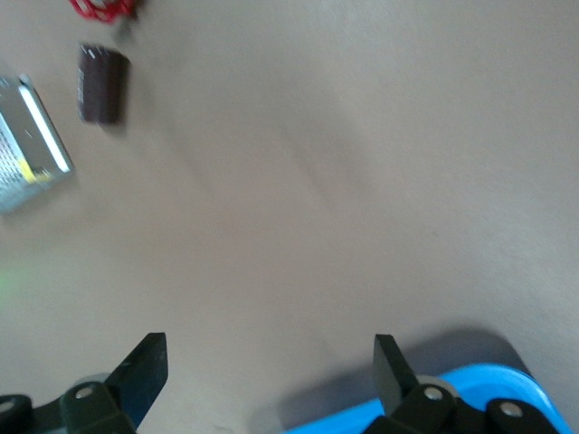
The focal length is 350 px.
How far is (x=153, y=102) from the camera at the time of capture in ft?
0.987

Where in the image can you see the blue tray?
(493, 383)

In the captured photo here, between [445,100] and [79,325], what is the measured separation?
0.430 metres

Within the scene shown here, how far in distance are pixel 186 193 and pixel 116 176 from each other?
0.077 m

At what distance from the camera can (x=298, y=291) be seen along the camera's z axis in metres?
0.306

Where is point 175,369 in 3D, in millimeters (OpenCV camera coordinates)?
(-123, 157, 368)

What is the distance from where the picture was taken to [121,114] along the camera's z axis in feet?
1.025

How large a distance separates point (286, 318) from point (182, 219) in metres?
0.131

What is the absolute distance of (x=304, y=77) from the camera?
0.261 metres

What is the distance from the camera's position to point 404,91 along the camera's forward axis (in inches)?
9.61

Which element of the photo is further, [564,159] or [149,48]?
[149,48]

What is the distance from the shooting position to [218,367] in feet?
1.153

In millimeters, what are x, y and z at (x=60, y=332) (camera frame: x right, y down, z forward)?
(-271, 130, 405)

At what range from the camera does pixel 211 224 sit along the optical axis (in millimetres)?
314

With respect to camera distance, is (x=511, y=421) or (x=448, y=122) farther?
(x=448, y=122)

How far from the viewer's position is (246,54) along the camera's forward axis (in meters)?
0.269

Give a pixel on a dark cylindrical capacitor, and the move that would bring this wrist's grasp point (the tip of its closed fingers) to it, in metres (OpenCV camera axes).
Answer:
(101, 83), offset (-0.147, -0.176, 0.124)

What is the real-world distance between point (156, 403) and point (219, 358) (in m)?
0.112

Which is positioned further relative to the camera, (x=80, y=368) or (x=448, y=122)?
(x=80, y=368)
